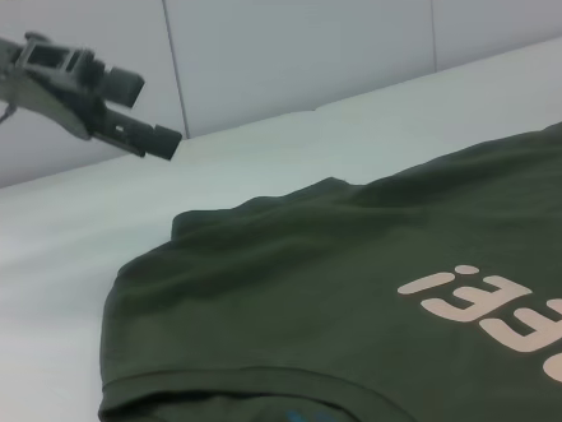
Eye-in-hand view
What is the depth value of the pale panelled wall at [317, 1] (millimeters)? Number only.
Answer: 979
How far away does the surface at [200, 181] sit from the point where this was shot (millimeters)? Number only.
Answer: 725
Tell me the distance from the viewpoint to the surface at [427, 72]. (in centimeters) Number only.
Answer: 108.7
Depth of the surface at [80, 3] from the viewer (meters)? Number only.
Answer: 0.839
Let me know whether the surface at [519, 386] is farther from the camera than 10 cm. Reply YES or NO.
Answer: YES
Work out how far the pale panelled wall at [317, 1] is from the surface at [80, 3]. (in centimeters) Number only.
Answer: 30.2
